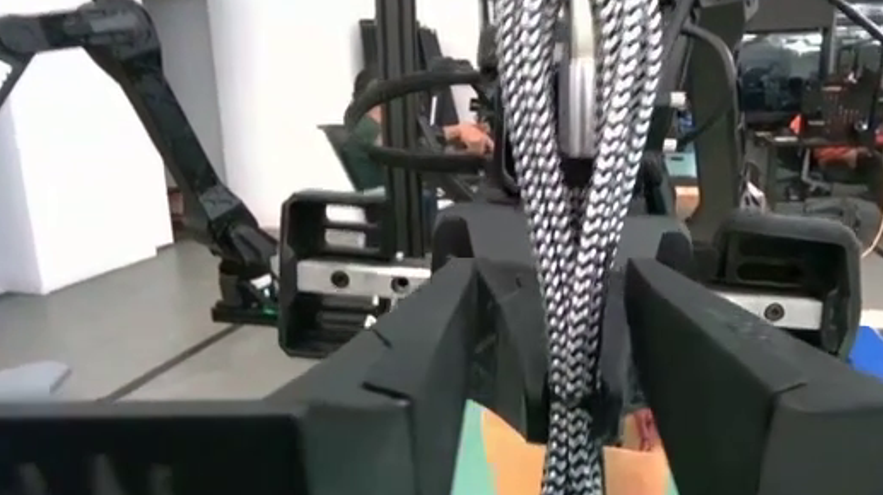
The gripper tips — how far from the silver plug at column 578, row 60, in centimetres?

I estimate 4 centimetres.

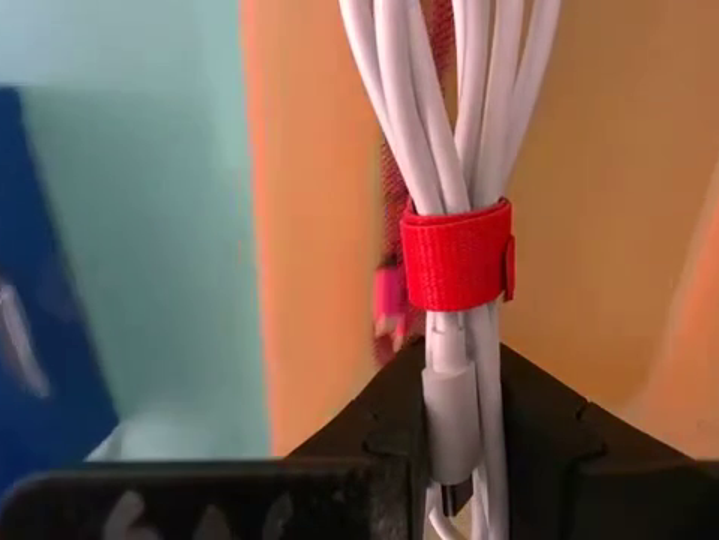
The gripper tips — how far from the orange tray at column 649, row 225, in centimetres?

I estimate 10 centimetres.

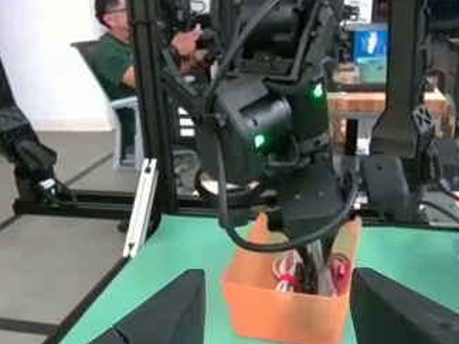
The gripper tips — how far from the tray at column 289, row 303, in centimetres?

I estimate 33 centimetres.

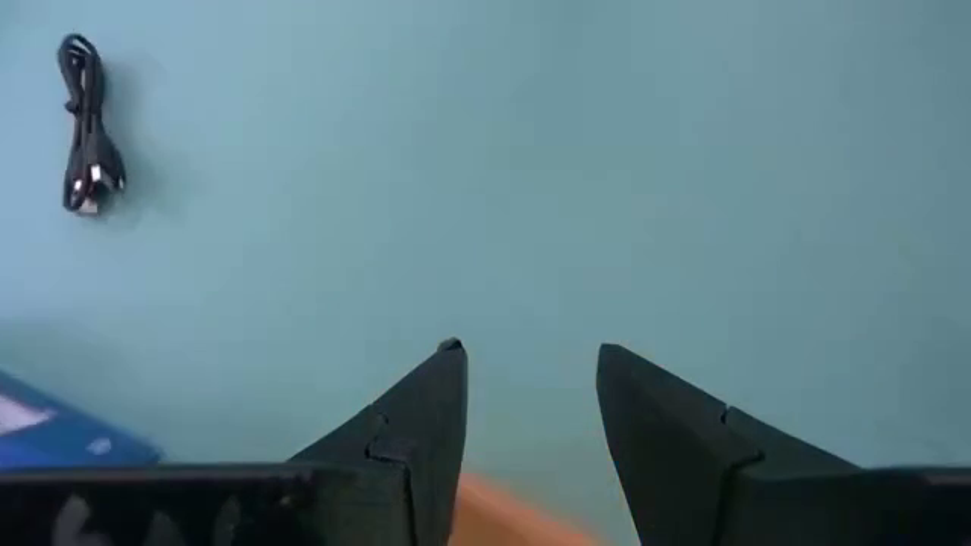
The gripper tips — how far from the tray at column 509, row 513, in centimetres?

I estimate 21 centimetres.

